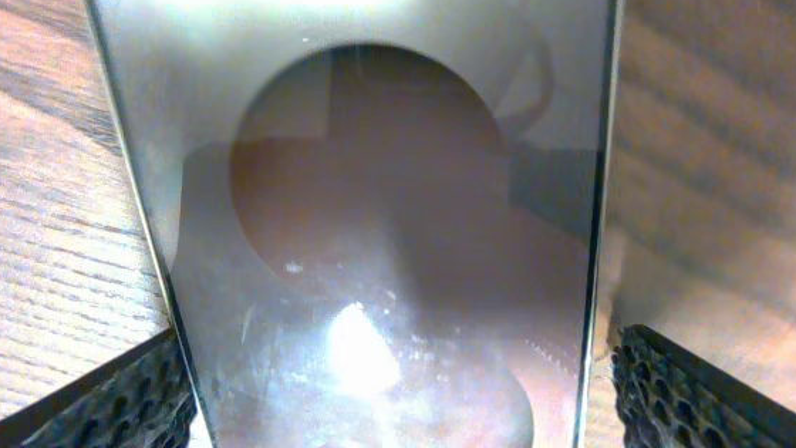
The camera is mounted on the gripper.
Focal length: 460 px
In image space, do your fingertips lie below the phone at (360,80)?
yes

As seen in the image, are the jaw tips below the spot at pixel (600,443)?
no

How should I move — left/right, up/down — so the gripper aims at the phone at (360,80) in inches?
0.2 left; 2.2 up

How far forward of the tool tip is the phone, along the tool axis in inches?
0.3

